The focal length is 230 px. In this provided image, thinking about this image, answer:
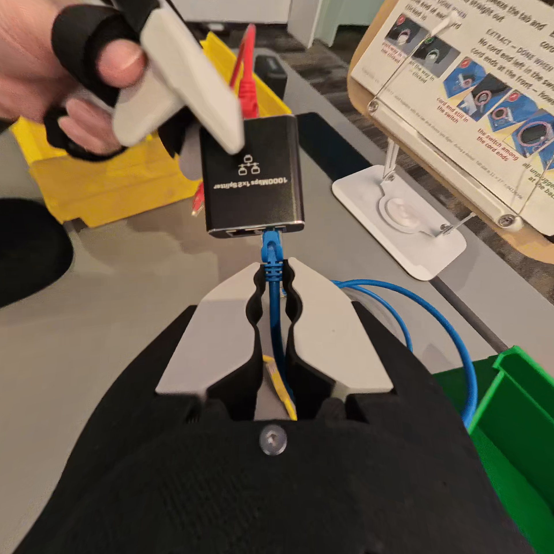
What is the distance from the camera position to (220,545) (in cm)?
3.7

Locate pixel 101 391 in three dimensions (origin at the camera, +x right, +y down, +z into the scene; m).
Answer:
(-0.162, 0.106, 0.214)

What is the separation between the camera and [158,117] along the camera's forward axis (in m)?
0.110

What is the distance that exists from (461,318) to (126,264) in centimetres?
45.7

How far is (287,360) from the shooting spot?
8.1 centimetres

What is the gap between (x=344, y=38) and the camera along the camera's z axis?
298.9 centimetres

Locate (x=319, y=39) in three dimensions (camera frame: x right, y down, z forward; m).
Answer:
(0.507, -2.826, 2.769)

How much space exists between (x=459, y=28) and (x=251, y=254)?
312 millimetres

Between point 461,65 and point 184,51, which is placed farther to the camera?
point 461,65

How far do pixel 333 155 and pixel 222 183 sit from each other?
41.0 centimetres

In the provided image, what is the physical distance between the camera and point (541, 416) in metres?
0.214

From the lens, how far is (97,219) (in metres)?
0.275

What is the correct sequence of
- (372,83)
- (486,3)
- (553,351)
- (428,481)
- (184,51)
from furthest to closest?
(553,351)
(372,83)
(486,3)
(184,51)
(428,481)

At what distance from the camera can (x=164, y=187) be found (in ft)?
0.960

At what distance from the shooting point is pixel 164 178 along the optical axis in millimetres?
281

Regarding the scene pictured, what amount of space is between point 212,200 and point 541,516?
0.436 metres

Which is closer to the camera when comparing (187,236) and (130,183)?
(130,183)

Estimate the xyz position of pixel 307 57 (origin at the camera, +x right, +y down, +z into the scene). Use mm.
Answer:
(317, -2320, 2468)

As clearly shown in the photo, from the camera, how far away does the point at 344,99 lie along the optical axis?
2.179 metres

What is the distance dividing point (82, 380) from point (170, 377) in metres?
0.221

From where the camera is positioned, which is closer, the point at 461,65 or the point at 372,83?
the point at 461,65

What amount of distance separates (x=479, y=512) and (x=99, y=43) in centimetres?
19.2

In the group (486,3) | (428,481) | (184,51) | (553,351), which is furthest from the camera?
(553,351)
